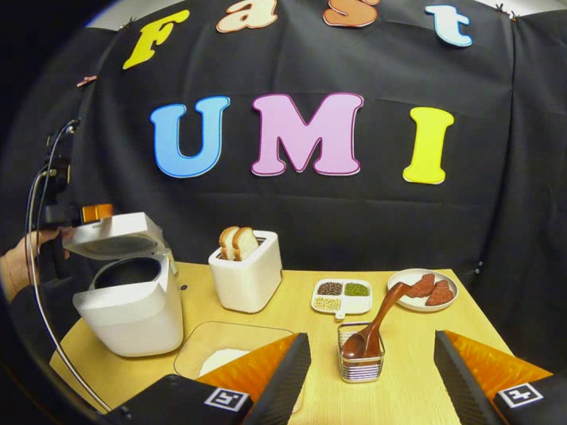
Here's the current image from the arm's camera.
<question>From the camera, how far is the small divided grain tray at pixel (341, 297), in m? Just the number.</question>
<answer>0.629</answer>
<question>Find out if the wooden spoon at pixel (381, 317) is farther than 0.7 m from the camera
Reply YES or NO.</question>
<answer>NO.</answer>
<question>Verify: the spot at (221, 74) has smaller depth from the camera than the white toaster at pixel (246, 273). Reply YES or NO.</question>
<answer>NO.</answer>
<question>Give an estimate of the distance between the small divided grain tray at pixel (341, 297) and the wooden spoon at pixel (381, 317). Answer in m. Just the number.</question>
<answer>0.251</answer>
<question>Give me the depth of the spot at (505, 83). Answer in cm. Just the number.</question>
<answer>60.3</answer>
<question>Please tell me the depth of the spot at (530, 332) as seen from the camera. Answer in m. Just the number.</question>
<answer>0.479</answer>
